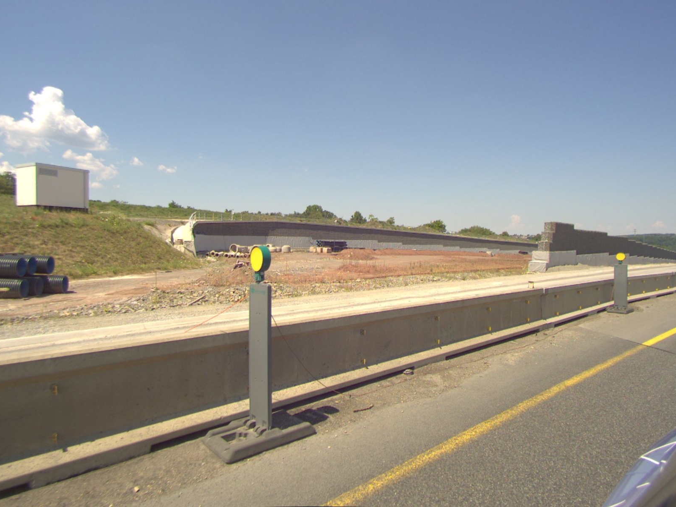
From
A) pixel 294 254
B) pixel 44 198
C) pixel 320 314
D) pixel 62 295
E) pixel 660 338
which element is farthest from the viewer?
pixel 294 254

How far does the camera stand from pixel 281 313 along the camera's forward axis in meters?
9.93

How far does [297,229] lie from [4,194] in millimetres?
41850

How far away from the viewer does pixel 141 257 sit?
27764mm

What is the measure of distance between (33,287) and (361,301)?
11.9 meters

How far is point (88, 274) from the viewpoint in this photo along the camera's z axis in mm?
21803

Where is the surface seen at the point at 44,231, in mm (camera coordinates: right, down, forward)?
(-16986, -1221, 23436)

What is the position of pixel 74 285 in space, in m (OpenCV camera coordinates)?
(-11.44, 1.35, 17.65)

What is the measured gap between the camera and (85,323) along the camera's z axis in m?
8.13

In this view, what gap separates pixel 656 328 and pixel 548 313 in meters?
2.01

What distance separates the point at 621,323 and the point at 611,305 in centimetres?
257

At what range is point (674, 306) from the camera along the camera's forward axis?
1198 centimetres

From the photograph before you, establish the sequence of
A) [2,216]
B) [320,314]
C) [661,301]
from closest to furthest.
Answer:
[320,314] → [661,301] → [2,216]

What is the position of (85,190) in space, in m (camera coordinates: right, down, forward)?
(-19.26, -4.59, 30.99)

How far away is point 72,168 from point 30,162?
2734 mm

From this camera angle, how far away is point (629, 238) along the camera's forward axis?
78.6m

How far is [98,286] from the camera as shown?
696 inches

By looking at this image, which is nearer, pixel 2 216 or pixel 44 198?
pixel 2 216

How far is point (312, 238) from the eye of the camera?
3012 inches

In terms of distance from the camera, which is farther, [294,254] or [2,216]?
[294,254]

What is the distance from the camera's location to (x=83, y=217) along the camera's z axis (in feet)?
92.4

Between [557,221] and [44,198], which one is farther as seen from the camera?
[557,221]

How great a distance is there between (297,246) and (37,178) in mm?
47731
